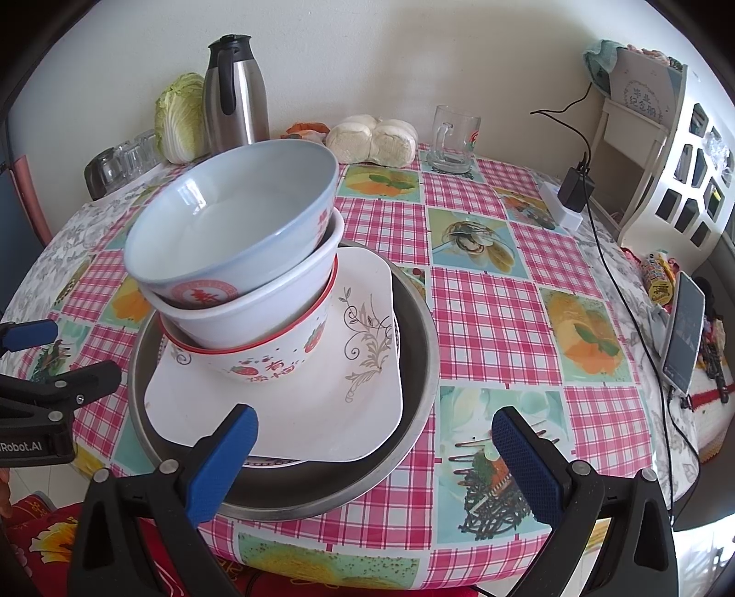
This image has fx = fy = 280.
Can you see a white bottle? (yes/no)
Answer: no
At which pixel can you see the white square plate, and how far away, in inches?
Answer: (293, 404), 7 inches
